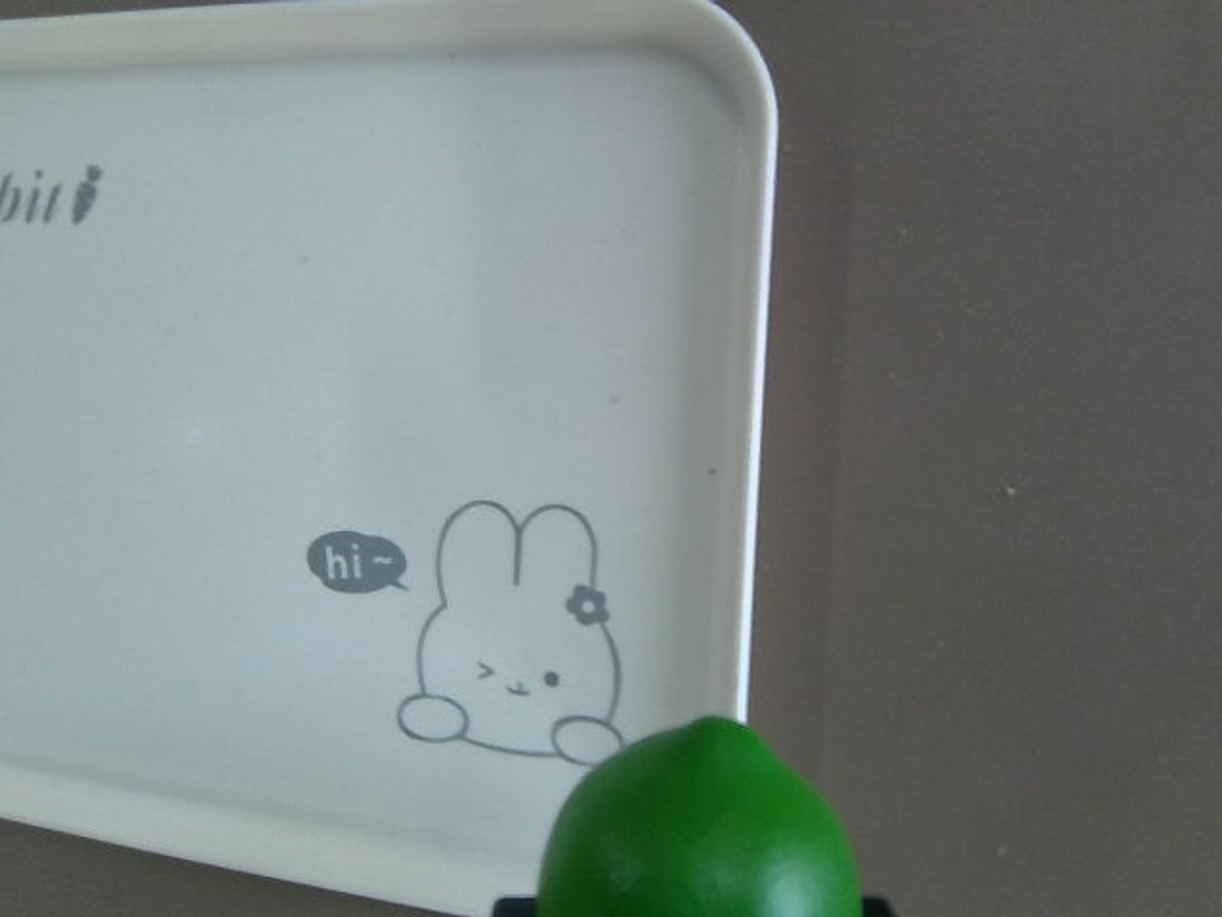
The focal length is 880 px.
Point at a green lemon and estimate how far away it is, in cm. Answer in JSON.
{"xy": [694, 822], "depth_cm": 11.6}
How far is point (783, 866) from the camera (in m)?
0.114
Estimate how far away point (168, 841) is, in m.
0.244
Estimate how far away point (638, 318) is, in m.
0.215
